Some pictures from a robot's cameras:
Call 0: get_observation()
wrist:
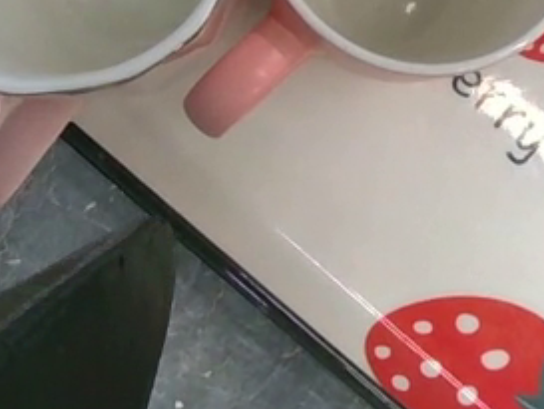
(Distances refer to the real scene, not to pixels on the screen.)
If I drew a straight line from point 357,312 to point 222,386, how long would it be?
Around 0.053m
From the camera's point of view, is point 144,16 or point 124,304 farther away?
Point 144,16
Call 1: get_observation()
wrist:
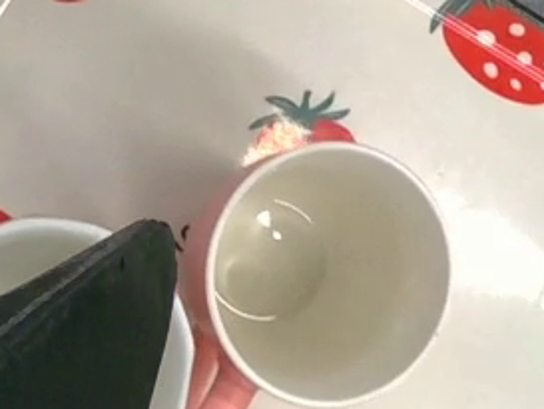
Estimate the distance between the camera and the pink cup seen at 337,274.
Around 0.355m
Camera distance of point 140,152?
Around 0.363m
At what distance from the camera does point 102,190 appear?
Around 0.359m
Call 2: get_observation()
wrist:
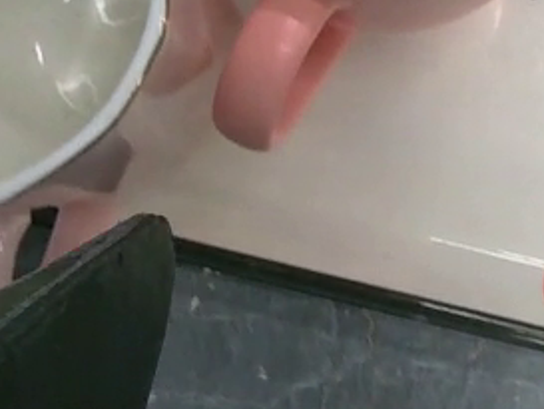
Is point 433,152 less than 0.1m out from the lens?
No
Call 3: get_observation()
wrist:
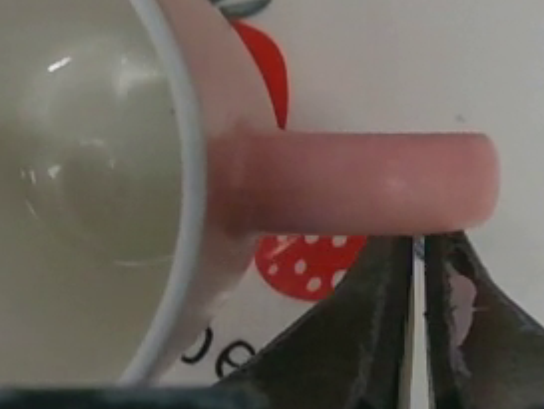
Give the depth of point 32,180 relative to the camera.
Around 0.198m
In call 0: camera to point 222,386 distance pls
Around 0.309m
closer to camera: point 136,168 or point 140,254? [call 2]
Point 140,254
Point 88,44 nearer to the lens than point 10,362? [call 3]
No
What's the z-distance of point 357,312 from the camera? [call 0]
Around 0.302m
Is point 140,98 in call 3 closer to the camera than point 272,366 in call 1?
Yes
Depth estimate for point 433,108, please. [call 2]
Around 0.251m
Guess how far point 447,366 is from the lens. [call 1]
Around 0.392m
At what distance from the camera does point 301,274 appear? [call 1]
Around 0.371m
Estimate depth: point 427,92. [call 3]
Around 0.194m
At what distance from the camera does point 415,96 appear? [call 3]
Around 0.195m
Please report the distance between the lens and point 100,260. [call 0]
Around 0.126m
